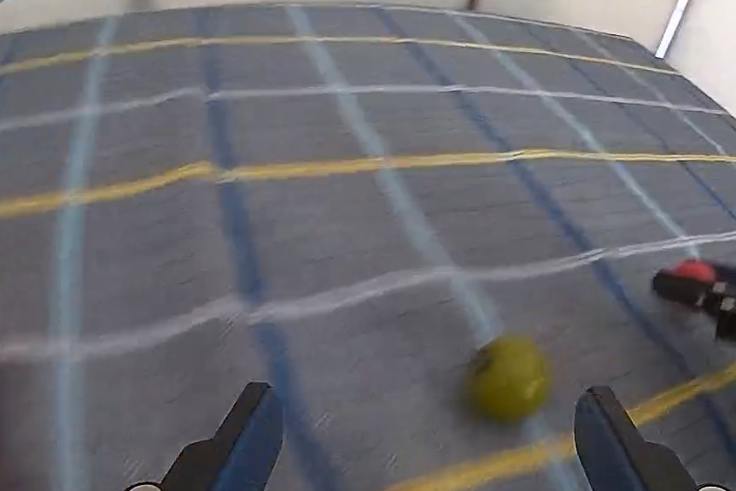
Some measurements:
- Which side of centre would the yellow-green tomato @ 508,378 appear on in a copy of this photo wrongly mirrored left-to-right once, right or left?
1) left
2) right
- 1
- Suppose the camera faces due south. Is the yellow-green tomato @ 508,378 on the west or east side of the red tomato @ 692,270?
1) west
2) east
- 2
